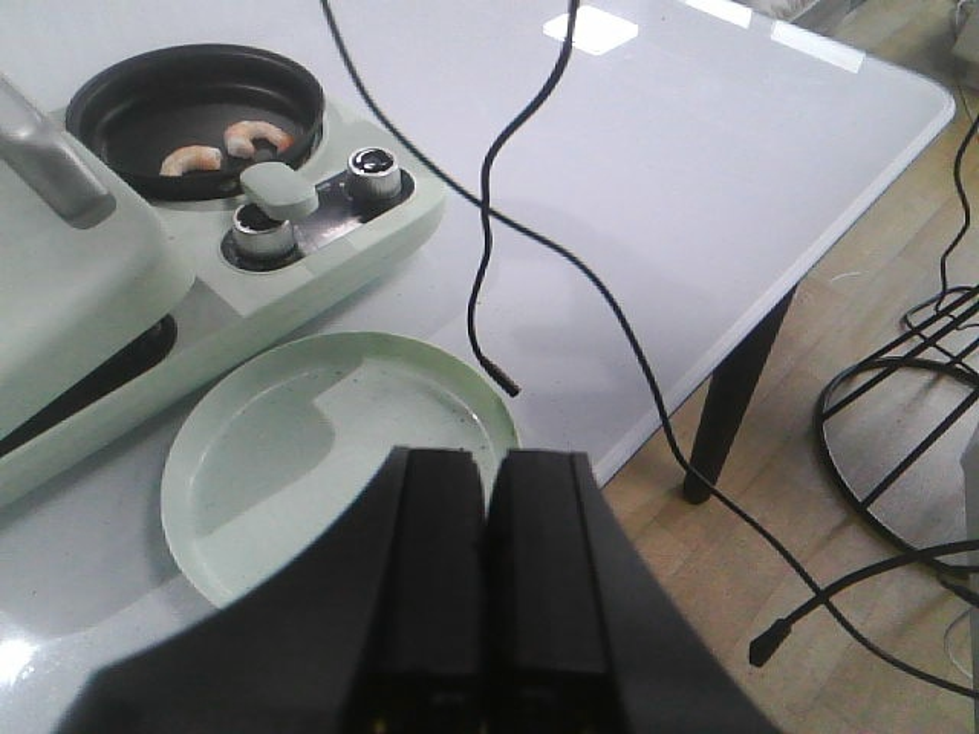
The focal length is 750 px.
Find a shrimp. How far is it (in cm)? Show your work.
Location: (247, 130)
Opposite edges: (224, 139), (292, 139)
Size in the image = 292 - 224 = 68 px
Real size: about 4.6 cm
Depth = focal length * real size / size in the image = 750 * 4.6 / 68 = 50.7 cm
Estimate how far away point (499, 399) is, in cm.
42.8
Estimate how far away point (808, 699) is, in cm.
108.7
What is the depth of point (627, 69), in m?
0.733
